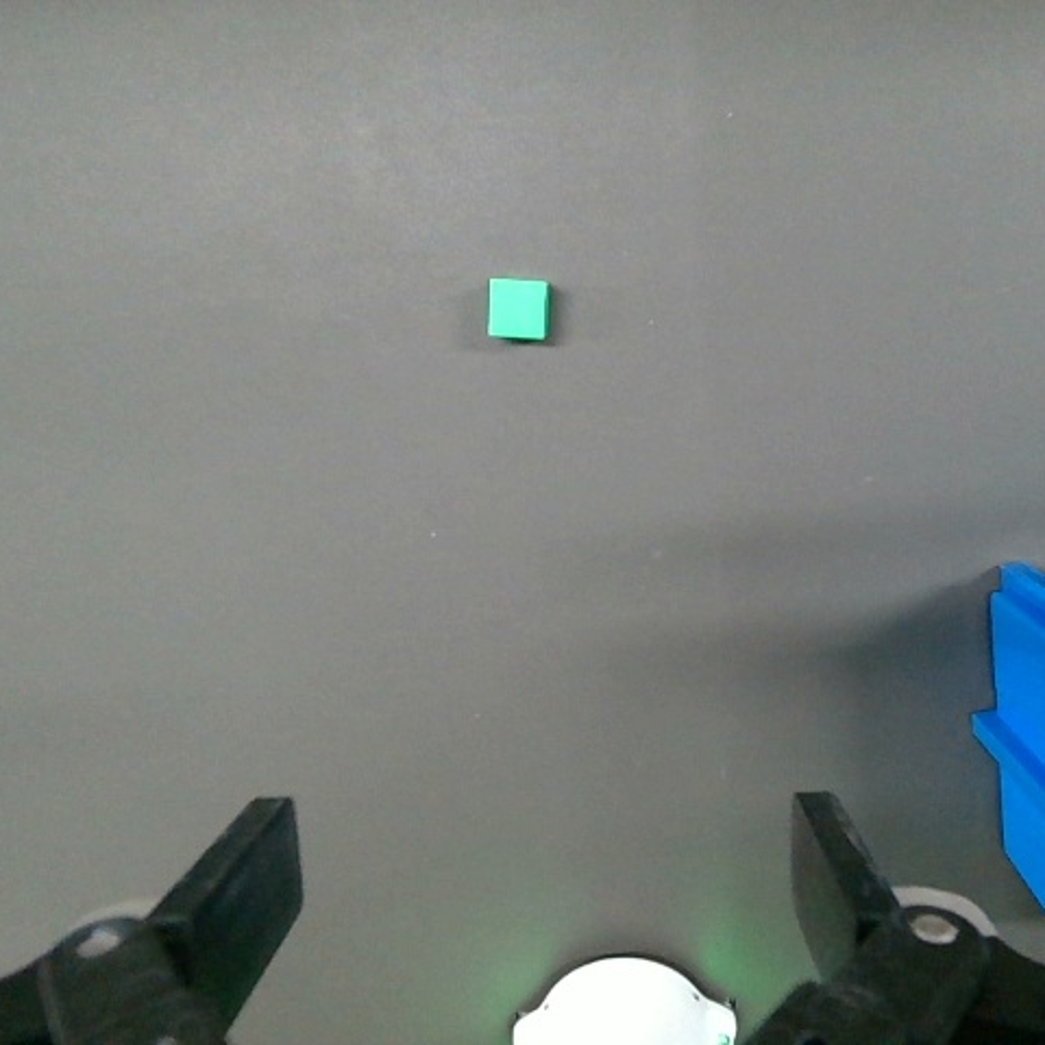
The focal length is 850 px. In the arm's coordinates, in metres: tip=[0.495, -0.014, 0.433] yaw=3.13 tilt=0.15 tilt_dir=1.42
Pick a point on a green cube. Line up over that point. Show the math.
Green cube: at (519, 303)
Going straight down, the gripper lands at: (598, 475)
Error right in the picture ≈ -0.048 m
Error up in the picture ≈ 0.116 m
Picture right, in the arm's axes = (cos(yaw), sin(yaw)) = (cos(3.13), sin(3.13)) = (-1.000, 0.012)
Picture up, in the arm's axes = (-sin(yaw), cos(yaw)) = (-0.012, -1.000)
Move = error right * picture right + error up * picture up = -0.048 * (-1.000, 0.012) + 0.116 * (-0.012, -1.000) = (0.047, -0.117) m
Target = tip + move = (0.495, -0.014) + (0.047, -0.117) = (0.542, -0.131) m
Distance to move = sqrt(0.047^2 + (-0.117)^2) = 0.126 m
Lined up already (within 0.02 m)? 0.126 >= 0.02, so no
